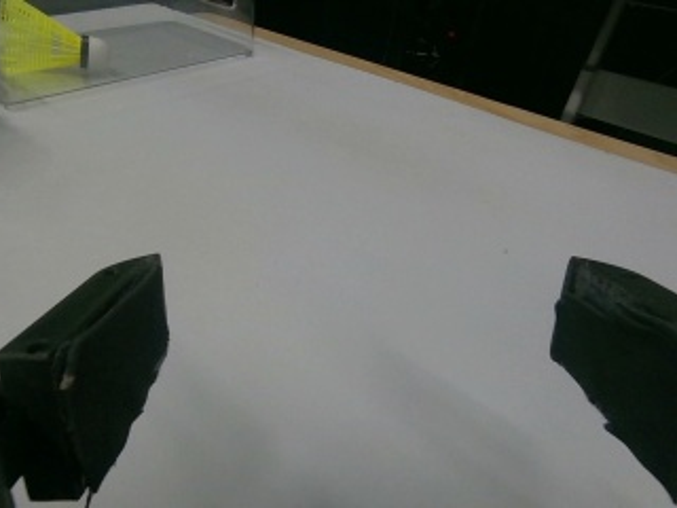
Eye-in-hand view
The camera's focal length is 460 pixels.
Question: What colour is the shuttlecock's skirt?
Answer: The shuttlecock's skirt is bright yellow.

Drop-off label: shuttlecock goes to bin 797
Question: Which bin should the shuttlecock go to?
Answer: Bin 797

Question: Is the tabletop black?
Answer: No, the tabletop is white.

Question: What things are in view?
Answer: A shuttlecock, a clear plastic container, a white tabletop with a wood-coloured edge, and two dark gripper fingers are in view.

Question: Give me the depth of the shuttlecock @ (34, 43). (in inches)
Answer: 12.4 inches

